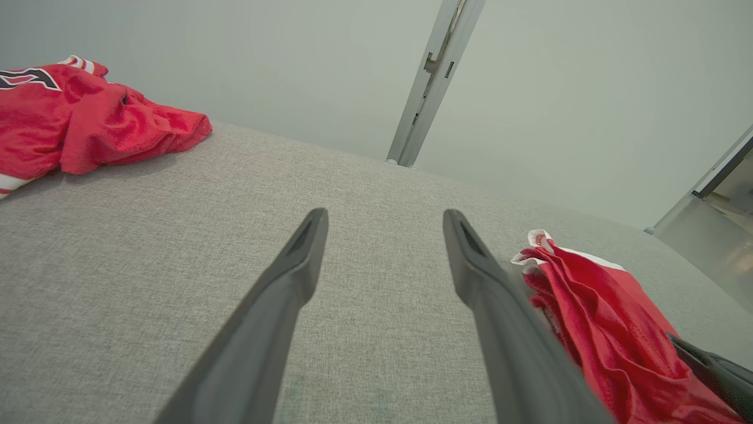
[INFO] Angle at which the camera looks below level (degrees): 36
